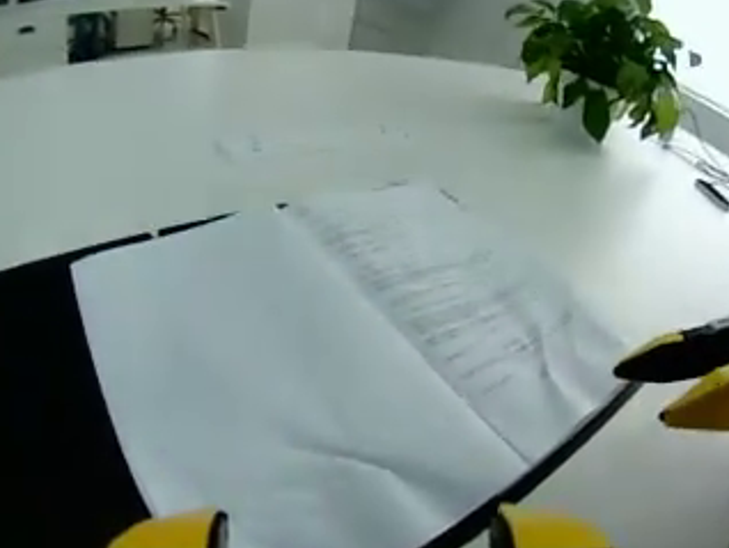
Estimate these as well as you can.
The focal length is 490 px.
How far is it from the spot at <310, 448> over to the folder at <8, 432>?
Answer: They're about 17.3 cm apart.
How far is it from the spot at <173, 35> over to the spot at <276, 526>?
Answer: They're about 532.6 cm apart.
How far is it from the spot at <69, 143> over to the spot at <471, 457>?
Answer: They're about 55.2 cm apart.
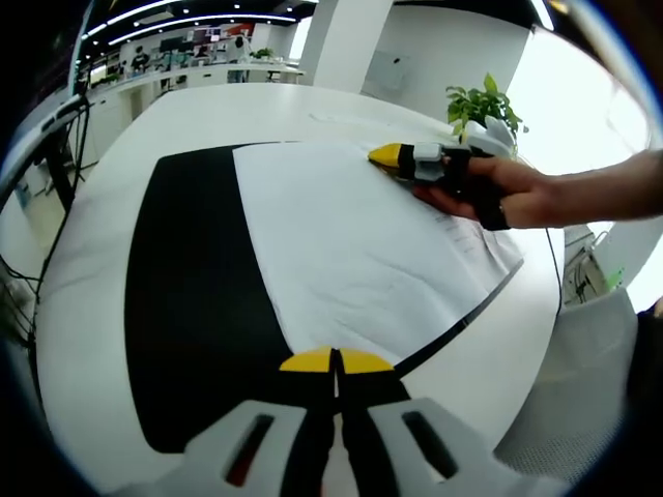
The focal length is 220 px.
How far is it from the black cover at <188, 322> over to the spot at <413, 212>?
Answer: They're about 23.9 cm apart.
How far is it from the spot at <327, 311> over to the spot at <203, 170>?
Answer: They're about 20.9 cm apart.
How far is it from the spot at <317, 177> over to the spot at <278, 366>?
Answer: They're about 19.8 cm apart.
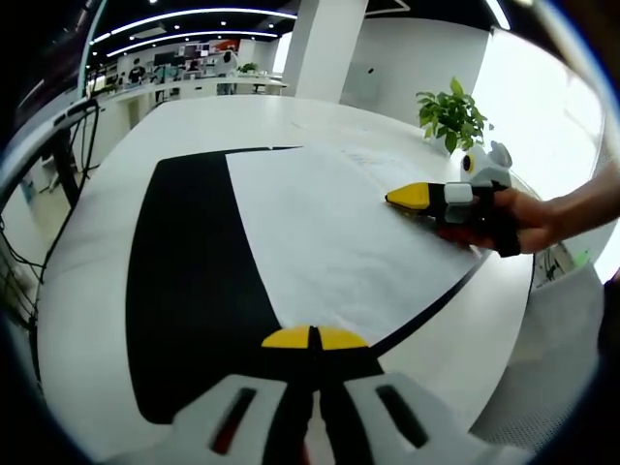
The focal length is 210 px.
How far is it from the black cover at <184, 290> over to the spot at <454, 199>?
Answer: They're about 25.3 cm apart.
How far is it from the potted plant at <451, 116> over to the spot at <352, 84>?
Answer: They're about 300.2 cm apart.
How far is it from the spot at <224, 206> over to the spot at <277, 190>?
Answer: They're about 6.4 cm apart.
